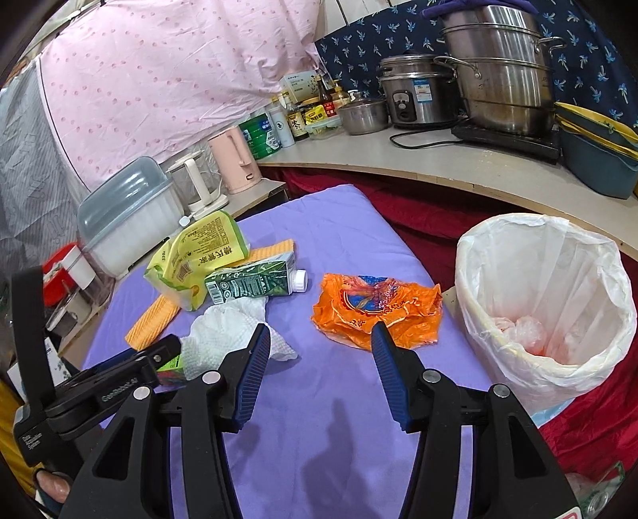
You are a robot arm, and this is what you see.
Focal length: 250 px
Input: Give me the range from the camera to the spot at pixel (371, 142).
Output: About 65.0 cm.
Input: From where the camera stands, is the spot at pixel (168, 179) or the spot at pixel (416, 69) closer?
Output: The spot at pixel (416, 69).
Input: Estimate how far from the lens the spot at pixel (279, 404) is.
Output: The depth is 20.4 cm.
